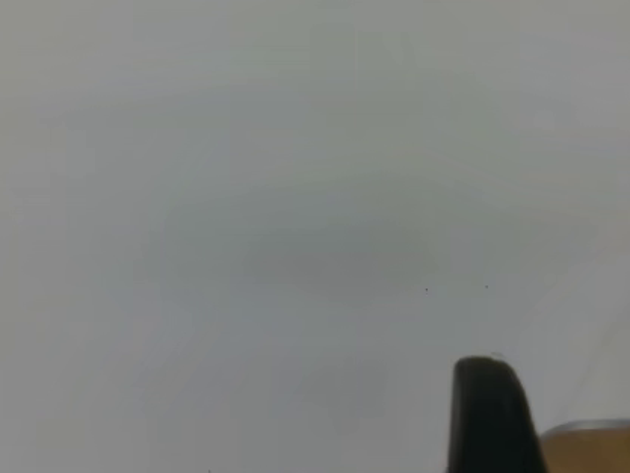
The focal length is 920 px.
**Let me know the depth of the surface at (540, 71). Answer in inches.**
21.1

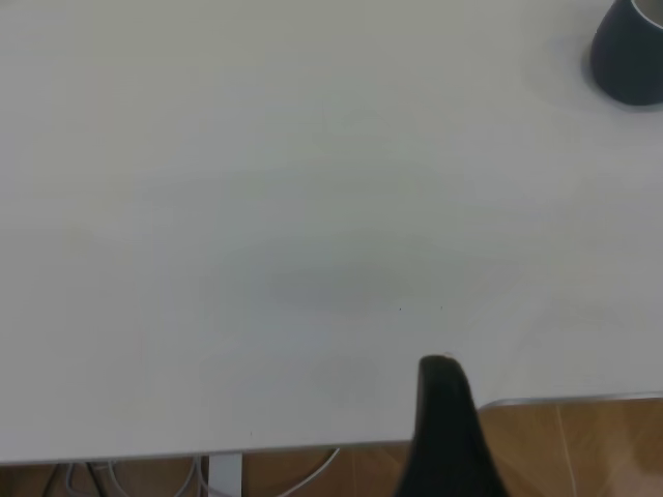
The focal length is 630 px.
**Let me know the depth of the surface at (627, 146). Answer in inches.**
21.5

